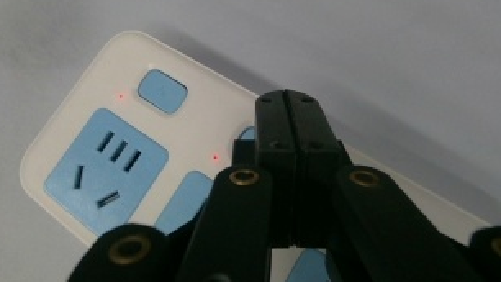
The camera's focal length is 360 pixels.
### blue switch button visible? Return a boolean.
True

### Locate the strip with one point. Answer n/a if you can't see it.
<103, 151>

